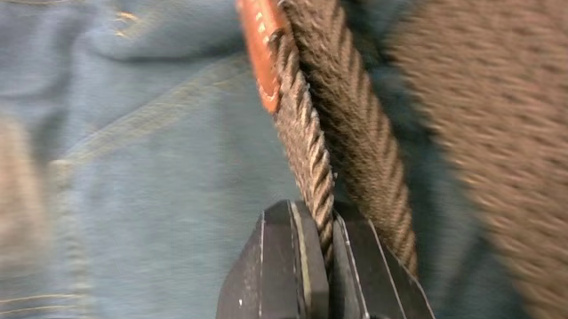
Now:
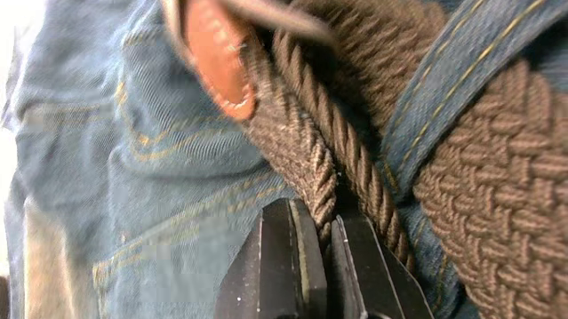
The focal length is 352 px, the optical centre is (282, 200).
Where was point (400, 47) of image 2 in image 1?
out of view
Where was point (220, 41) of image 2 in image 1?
moved
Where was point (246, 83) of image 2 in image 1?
moved
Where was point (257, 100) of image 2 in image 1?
moved
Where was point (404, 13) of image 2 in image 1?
out of view
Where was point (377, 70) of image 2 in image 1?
out of view
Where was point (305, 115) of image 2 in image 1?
moved
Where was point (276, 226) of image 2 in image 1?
on the gripper
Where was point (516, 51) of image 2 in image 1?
out of view
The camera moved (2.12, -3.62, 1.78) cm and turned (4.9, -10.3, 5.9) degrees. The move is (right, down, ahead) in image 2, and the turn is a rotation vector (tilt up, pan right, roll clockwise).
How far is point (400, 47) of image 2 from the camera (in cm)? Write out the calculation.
Match in image 1: out of view, so can't triangulate
Estimated depth ≈ 7.9 cm
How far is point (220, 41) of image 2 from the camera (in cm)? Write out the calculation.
Match in image 1: it moved, so can't triangulate
Estimated depth ≈ 7.9 cm
